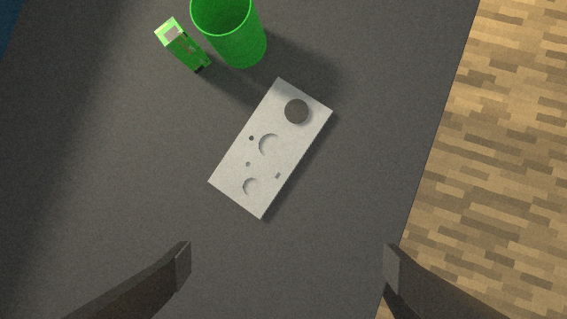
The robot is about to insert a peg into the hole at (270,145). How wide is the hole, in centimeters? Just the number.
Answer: 4
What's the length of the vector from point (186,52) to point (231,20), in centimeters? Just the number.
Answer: 10
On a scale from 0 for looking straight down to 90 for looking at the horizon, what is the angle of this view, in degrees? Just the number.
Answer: 9
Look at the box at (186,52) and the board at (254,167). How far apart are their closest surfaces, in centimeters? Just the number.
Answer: 11
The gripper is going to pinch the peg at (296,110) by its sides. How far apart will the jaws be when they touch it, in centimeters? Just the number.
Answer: 4
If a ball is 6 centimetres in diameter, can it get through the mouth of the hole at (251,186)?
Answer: No
